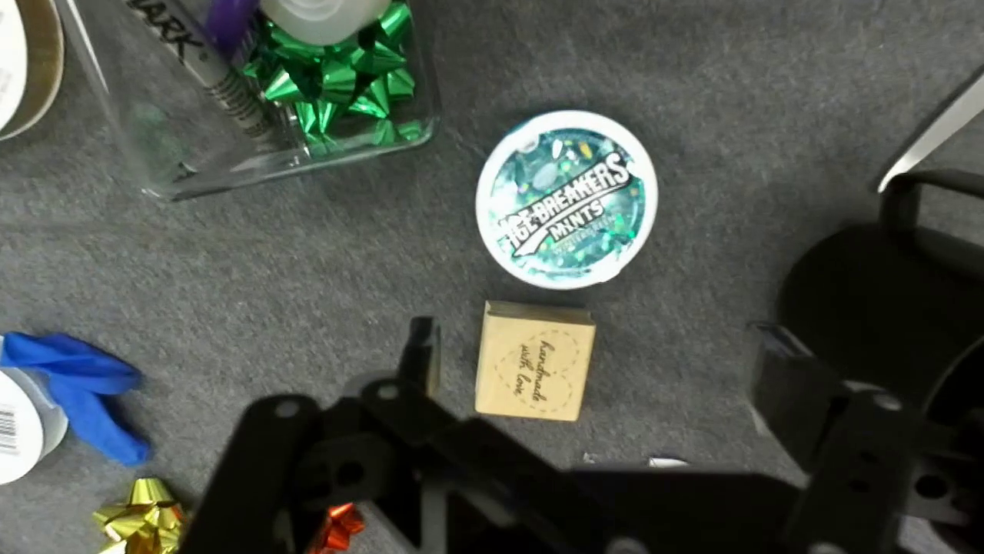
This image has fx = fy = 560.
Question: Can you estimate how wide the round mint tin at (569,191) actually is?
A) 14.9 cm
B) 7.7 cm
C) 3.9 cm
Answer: B

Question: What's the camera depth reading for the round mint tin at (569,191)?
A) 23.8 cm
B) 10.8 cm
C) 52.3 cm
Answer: A

